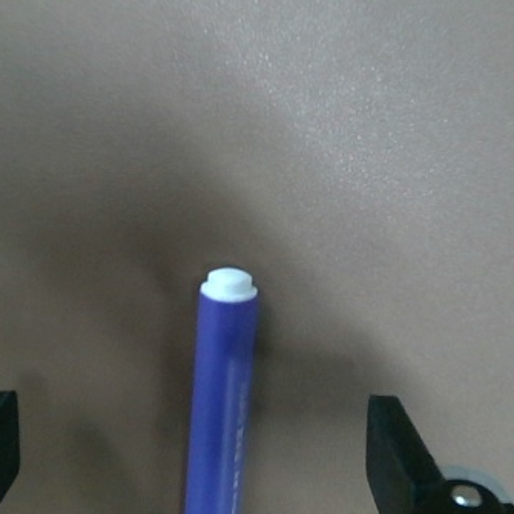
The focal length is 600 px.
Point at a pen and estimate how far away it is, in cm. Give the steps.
Location: (220, 416)
Endpoints: (191, 405), (249, 410)
Size in the image = √((249 − 191)² + (410 − 405)²) = 58 px
Real size ≈ 1.6 cm
Distance = focal length × real size ÷ size in the image = 600 × 1.6 ÷ 58 = 16.6 cm
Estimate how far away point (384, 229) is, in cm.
16.5
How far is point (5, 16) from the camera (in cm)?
15.6
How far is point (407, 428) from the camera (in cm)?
13.0
